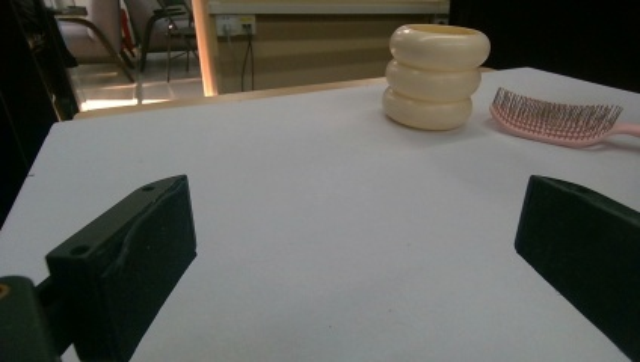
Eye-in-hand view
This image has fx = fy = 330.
Is the holder at [436, 74] at less than 0.49 metres from the camera? Reply YES or NO.

YES

Depth reading at the brush at [557, 119]? Reply in plain English.

0.354 metres.

I need the actual distance from the brush at [557, 119] to the surface at [427, 305], not the on-screen one. Reply in plain English.

About 0.307 metres, straight-line.

Which of these two is further from the camera: the surface at [572, 121], the surface at [427, 305]? Reply in plain English.

The surface at [572, 121] is further away.

Along the viewing direction, how far away is the surface at [421, 242]? Reply in plain English.

Its depth is about 0.208 metres.

